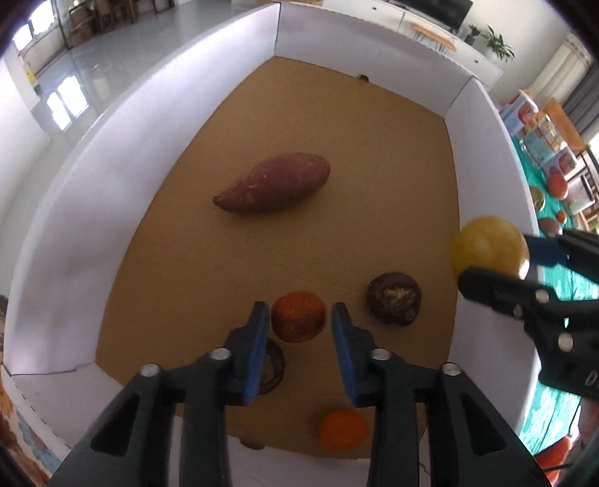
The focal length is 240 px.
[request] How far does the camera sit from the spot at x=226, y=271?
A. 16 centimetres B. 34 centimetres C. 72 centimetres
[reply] A
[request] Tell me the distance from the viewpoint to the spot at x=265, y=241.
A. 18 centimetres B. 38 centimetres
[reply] A
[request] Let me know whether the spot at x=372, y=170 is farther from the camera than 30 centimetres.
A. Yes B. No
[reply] B
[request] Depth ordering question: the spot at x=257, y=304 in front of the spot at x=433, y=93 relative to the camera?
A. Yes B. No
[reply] A
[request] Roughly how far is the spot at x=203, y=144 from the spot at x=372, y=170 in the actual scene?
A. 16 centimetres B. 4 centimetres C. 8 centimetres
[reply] A
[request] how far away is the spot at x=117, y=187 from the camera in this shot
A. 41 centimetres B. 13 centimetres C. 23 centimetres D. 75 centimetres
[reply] B
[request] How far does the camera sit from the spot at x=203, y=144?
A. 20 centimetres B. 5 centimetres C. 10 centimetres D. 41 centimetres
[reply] A
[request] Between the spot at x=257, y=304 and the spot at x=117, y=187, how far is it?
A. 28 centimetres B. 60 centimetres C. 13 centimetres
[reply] C
